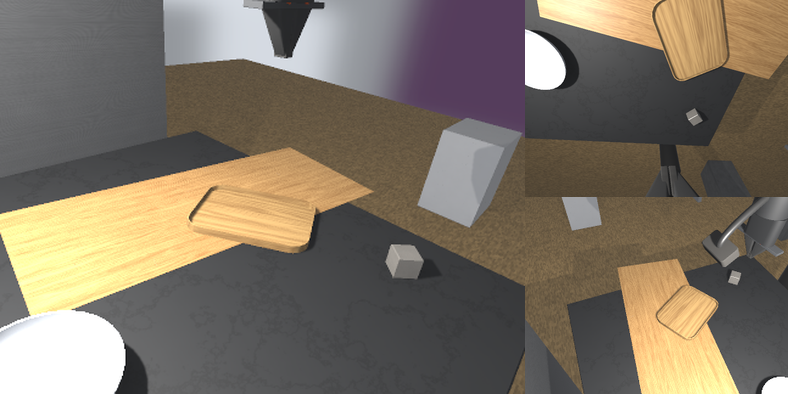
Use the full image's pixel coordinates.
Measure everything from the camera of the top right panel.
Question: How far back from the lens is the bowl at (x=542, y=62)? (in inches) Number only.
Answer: 12.7

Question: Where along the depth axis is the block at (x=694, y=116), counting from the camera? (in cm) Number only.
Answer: 39.9

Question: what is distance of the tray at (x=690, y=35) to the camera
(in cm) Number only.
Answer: 30.4

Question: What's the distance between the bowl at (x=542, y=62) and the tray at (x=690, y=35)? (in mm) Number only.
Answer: 369

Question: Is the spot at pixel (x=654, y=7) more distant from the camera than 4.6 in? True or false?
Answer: True

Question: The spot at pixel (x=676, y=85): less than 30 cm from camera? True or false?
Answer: False

